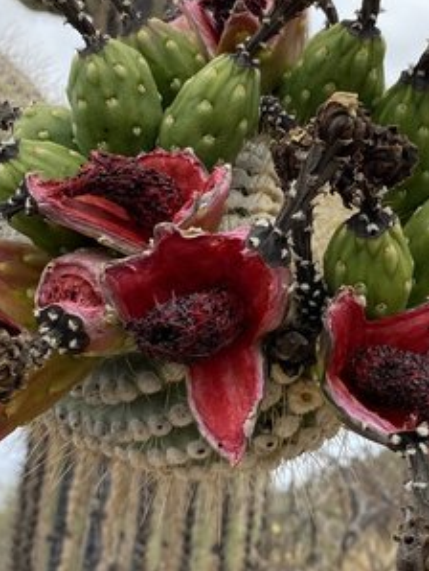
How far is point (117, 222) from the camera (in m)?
0.323
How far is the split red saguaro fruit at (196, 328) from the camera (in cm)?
30.5
